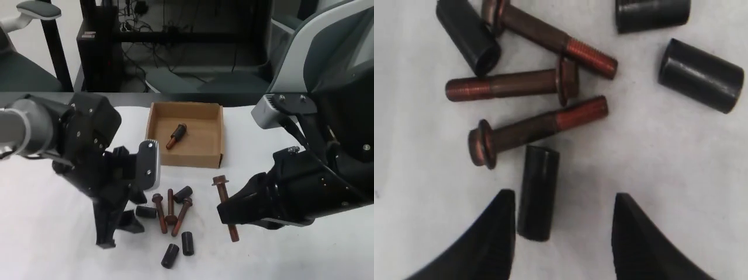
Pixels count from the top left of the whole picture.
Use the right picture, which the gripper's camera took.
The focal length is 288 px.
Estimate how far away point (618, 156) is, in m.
0.15
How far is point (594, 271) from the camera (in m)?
0.15
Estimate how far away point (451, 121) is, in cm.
15.9
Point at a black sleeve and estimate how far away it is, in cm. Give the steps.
Location: (539, 193)
Edges: (532, 240), (543, 146)
Apparent size = √((543 − 532)² + (240 − 146)²) = 95 px
Actual size ≈ 4.5 cm
Depth = focal length × actual size / apparent size = 288 × 4.5 / 95 = 13.6 cm
